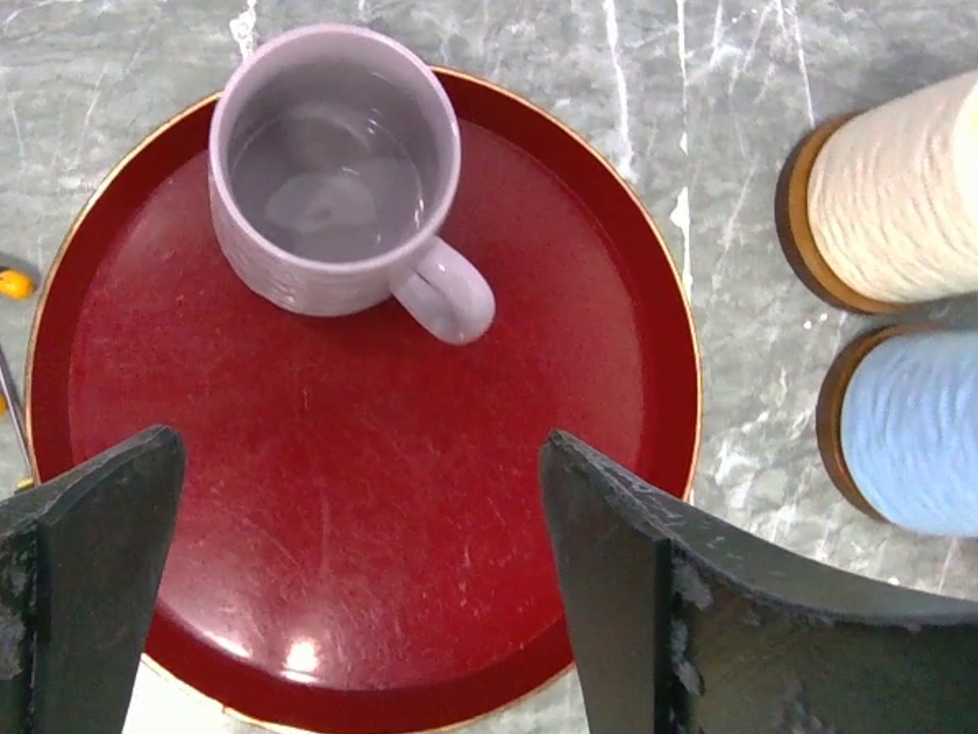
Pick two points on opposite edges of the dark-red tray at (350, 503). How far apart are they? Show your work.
Actual size ≈ 30.1 cm
Edges: (36, 457), (697, 364)
Apparent size = √((697 - 36)² + (457 - 364)²) = 668 px
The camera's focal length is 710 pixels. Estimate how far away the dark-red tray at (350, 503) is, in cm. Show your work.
Distance = focal length × actual size / apparent size = 710 × 30.1 / 668 = 32.0 cm
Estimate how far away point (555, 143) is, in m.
0.338
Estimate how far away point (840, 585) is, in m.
0.071
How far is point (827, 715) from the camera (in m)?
0.056
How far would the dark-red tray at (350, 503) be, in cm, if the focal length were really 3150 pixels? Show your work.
Distance = focal length × actual size / apparent size = 3150 × 30.1 / 668 = 141.9 cm
